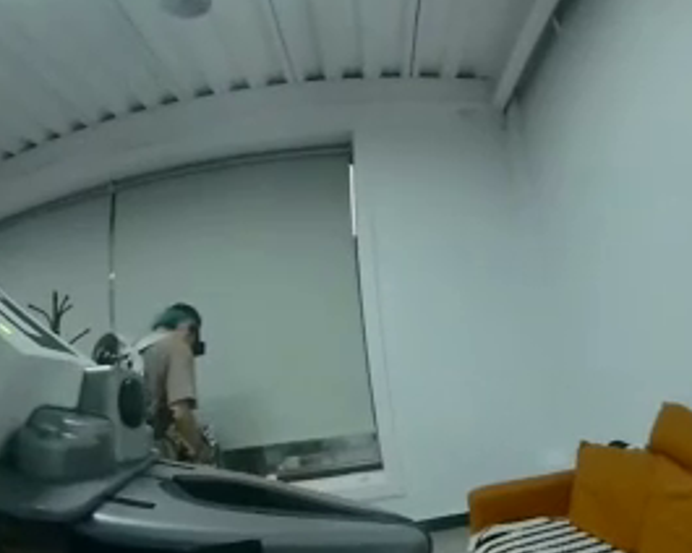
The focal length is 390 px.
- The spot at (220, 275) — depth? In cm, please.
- 267.2 cm
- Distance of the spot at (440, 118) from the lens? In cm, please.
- 245.7 cm
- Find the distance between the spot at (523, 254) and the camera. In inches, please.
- 84.1 in
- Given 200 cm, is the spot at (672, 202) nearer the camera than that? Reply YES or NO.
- YES
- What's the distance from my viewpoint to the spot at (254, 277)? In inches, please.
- 103.1 in
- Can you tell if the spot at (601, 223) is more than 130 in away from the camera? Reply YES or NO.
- NO
